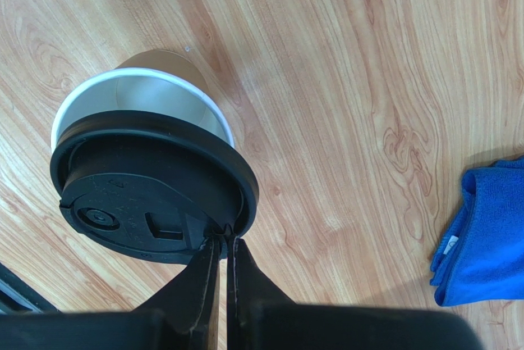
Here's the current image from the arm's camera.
depth of the black lid = 130 mm
width (the black lid) = 84 mm
depth of the blue cloth = 321 mm
direct distance the black lid at pixel [157, 186]–the blue cloth at pixel [514, 258] = 348 mm
